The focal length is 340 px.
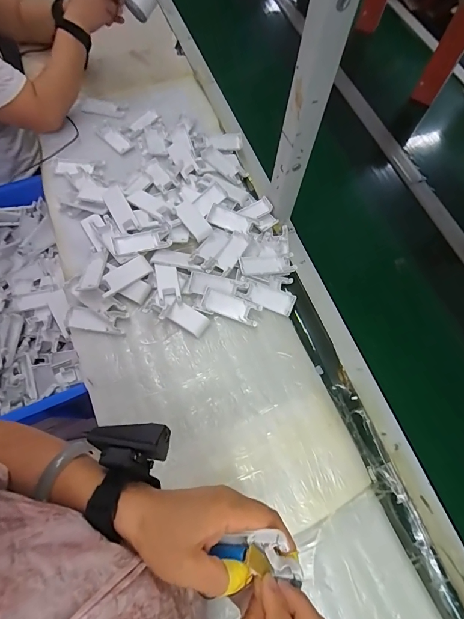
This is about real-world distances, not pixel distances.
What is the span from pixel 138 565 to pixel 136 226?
0.515 metres

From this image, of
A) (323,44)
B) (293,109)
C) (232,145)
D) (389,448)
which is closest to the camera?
(323,44)

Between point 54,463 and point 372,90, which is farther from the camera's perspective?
point 372,90

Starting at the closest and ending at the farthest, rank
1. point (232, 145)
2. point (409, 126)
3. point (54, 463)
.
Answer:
point (54, 463), point (232, 145), point (409, 126)

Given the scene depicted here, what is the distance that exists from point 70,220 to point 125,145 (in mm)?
224

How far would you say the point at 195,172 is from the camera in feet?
2.296

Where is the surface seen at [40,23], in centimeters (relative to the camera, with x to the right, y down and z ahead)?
(-42.7, -63.9, 75.4)

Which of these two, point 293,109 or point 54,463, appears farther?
point 293,109

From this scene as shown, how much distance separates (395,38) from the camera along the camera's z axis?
4.040 ft

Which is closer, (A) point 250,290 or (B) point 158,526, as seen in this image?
(B) point 158,526

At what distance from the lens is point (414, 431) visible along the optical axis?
54.8 cm

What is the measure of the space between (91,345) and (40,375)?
0.172 metres

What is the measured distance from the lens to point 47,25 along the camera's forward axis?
2.469 feet

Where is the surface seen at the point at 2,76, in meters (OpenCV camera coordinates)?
(-0.436, -0.443, 0.641)

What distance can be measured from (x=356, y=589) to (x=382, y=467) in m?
0.164

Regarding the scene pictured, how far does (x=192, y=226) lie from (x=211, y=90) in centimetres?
42.1

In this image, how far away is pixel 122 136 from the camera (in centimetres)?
75.2

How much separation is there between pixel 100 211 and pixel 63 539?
555 mm

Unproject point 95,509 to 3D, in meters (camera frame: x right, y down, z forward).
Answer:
(-0.111, 0.164, 0.277)

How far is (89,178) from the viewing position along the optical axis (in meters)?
0.697

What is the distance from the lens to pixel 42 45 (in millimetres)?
815

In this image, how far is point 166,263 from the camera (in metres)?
0.618

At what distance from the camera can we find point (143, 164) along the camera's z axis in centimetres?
69.7
